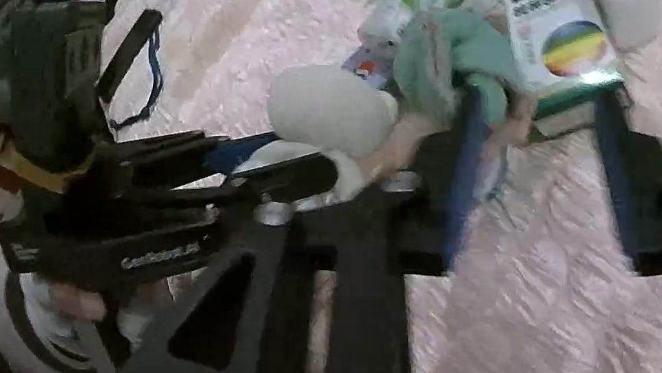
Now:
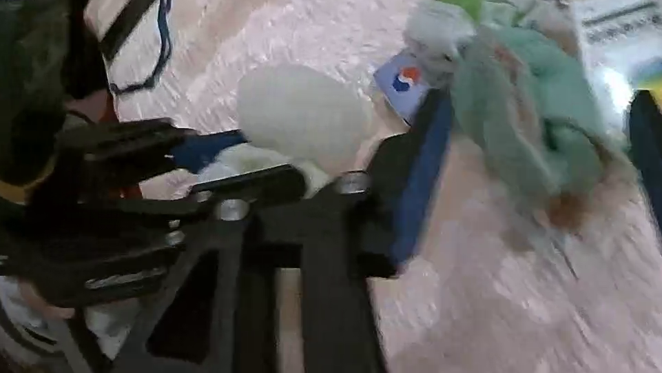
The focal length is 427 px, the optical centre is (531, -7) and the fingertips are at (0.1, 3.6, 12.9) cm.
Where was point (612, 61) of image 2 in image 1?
[535, 28]
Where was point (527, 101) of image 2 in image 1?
[442, 57]
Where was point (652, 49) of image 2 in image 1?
[569, 14]
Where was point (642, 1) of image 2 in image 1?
out of view
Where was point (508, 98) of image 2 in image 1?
[433, 61]
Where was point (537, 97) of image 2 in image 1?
[451, 53]
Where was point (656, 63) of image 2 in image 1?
[573, 25]
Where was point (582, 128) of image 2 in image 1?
[496, 79]
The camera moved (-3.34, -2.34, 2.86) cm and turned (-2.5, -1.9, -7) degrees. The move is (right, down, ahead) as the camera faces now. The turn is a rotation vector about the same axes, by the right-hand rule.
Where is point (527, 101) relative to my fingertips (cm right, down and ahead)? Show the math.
Same point in image 1: (442, 57)
Lens distortion: small
Corrected for the turn = (442, 57) rotated by (2.5, 1.9, 7) degrees = (451, 27)
Parallax in x = 451 − 527 = -76 px
Pixels from centre = 451 − 531 = -80 px
Depth = (focal length × move right − pixels from centre × move ahead) / parallax = (427 × (-3.34) − (-80) × 2.86) / (-76) = (-1426.18 − (-228.8)) / (-76) = -1197.38 / (-76) = 15.8 cm
Right of the camera = (x − centre x) × depth / focal length = (527 − 531) × 15.8 / 427 = -0.1 cm
Down from the camera = (y − centre y) × depth / focal length = (101 − (-7)) × 15.8 / 427 = 4.0 cm
From the fingertips = (right, down, depth) − fingertips = (-0.1, 4.0, 15.8) − (0.1, 3.6, 12.9) = (-0.2, 0.4, 2.9) cm
Between the fingers? no
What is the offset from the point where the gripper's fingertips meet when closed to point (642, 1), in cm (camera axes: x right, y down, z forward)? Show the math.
Same point in image 1: out of view, so can't triangulate
Depth ≈ 22.4 cm
Right of the camera ≈ 6.0 cm
Down from the camera ≈ 0.4 cm
From the fingertips = (right, down, depth) − fingertips = (6.0, 0.4, 22.4) − (0.1, 3.6, 12.9) = (5.9, -3.2, 9.5) cm
Between the fingers? no
